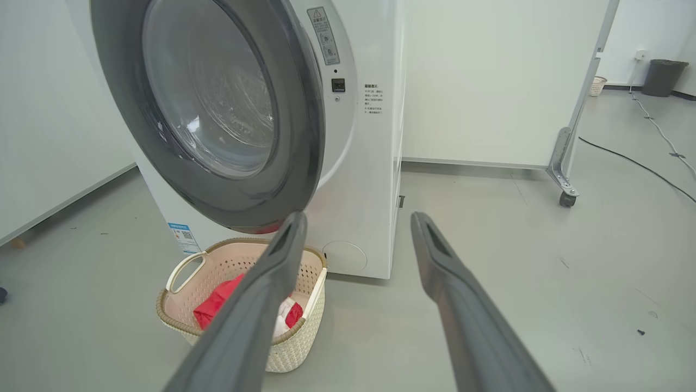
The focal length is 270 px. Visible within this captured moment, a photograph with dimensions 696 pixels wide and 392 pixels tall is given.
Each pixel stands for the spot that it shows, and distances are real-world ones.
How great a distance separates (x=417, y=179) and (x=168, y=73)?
886 millimetres

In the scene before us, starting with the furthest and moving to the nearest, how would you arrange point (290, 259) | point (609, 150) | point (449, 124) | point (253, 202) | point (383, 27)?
point (609, 150), point (449, 124), point (253, 202), point (383, 27), point (290, 259)

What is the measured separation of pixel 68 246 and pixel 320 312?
91.2cm

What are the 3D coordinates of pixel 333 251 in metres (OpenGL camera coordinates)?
(-0.031, -0.127, -0.605)

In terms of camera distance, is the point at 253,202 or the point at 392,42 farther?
the point at 253,202

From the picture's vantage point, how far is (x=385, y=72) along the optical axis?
0.382 m

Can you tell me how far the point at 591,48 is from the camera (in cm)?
74.6

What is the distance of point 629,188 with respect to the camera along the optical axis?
967mm

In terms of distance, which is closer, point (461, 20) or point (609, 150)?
point (461, 20)

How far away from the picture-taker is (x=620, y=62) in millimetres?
2253

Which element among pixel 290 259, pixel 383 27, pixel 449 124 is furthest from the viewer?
pixel 449 124

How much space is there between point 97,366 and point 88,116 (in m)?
0.978

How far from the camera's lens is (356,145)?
453mm

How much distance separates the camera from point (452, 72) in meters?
0.885

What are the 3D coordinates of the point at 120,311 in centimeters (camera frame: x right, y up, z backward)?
(-53.8, -27.8, -61.8)

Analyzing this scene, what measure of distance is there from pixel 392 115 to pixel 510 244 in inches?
22.77

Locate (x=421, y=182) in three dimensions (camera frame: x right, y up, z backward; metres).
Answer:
(0.297, 0.050, -1.073)

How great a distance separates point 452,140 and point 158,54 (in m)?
0.924

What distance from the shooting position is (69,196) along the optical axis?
96.7cm

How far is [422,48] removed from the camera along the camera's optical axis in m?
0.864

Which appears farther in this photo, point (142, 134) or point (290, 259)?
point (142, 134)

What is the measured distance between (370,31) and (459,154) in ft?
2.634

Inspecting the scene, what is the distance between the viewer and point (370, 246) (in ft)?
1.885
